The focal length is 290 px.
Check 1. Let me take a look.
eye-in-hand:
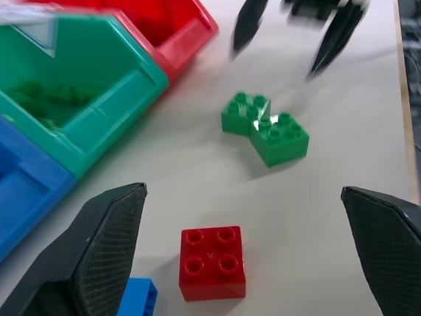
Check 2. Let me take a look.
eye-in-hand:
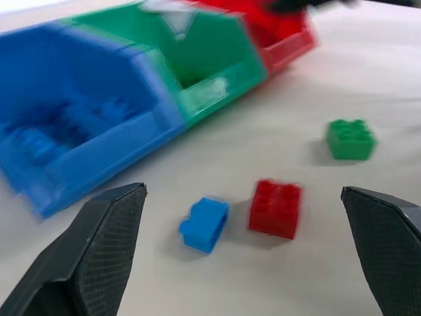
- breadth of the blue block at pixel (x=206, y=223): 2.5 cm
